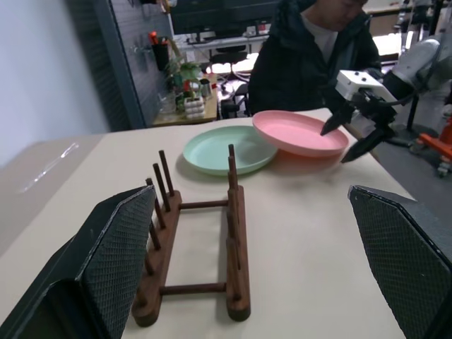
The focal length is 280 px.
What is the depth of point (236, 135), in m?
0.628
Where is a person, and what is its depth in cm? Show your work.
Location: (311, 49)
Opposite edges: (257, 56), (378, 55)
Size in pixels = sqrt((378 - 257)**2 + (56 - 55)**2) = 121 px
True size ~ 42.4 cm
Depth = focal length * true size / size in pixels = 280 * 42.4 / 121 = 98.1 cm
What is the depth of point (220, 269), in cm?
31.8
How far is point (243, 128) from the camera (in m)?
0.628
